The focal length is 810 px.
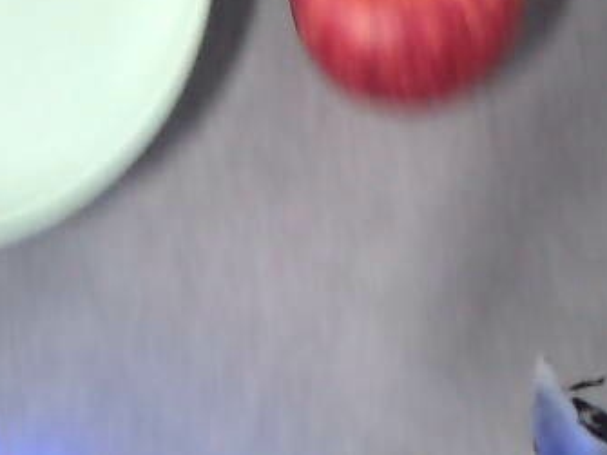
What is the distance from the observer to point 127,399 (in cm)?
29.3

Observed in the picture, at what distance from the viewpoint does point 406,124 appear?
29.1 cm

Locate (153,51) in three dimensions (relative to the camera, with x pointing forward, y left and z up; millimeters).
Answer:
(296, 55, 64)

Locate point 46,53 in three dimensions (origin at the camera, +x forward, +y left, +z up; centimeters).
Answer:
(30.9, 9.8, 6.6)

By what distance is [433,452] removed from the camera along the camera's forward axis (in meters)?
0.277

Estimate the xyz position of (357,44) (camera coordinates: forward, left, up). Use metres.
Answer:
(0.235, -0.015, 0.052)

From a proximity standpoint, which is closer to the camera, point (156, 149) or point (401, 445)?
point (401, 445)

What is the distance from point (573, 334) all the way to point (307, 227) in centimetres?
9.6

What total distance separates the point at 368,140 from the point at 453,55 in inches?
2.52

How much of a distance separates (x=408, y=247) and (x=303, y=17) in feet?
0.293

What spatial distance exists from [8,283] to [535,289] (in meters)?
0.191

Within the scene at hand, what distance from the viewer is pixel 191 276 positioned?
29.6 centimetres

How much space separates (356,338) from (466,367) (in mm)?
38

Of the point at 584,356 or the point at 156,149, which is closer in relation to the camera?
the point at 584,356

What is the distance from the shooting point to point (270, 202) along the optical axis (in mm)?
295

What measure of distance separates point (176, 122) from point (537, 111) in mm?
129

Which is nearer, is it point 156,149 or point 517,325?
point 517,325

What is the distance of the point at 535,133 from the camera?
28.5cm

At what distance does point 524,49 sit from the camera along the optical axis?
0.288 meters

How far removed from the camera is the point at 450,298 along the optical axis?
11.11 inches

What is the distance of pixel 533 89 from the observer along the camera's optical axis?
0.940 ft
